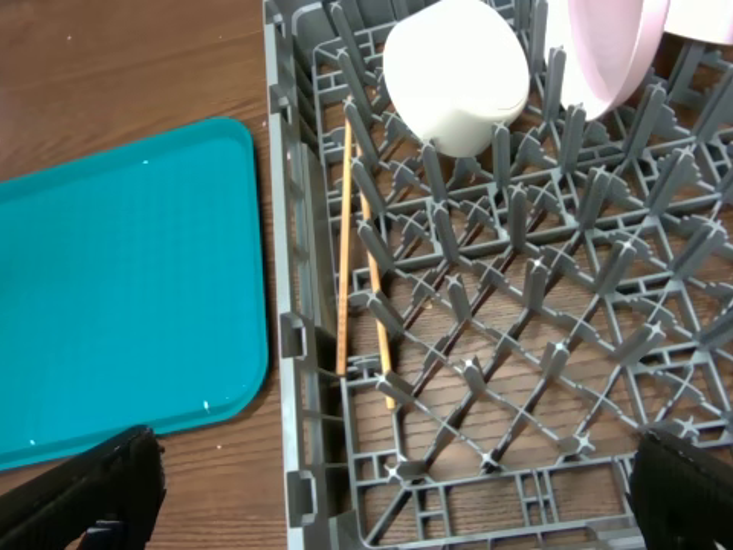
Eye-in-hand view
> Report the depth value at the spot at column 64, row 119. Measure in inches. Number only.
23.7
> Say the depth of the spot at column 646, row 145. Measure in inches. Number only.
15.3
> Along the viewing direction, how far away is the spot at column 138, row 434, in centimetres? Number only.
9.0
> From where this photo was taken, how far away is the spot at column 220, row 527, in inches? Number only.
15.2
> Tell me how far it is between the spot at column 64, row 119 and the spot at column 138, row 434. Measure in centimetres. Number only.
63.6
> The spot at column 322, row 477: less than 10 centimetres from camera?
no
